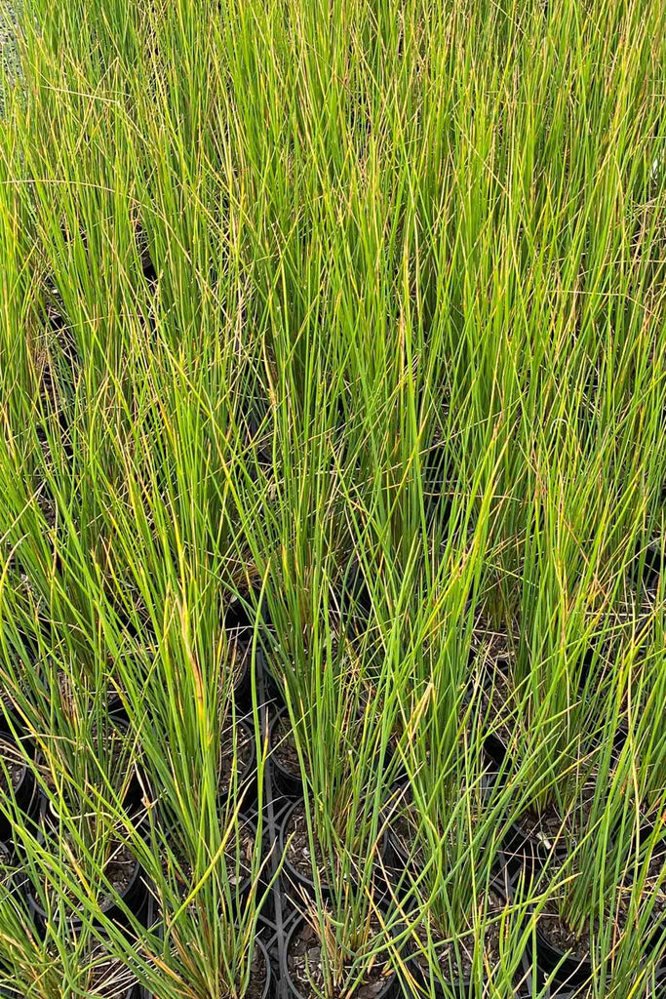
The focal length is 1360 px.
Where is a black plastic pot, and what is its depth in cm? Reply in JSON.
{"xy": [109, 910], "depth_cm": 164.1}
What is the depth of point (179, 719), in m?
1.508
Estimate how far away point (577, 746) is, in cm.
165.1
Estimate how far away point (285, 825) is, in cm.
172.7
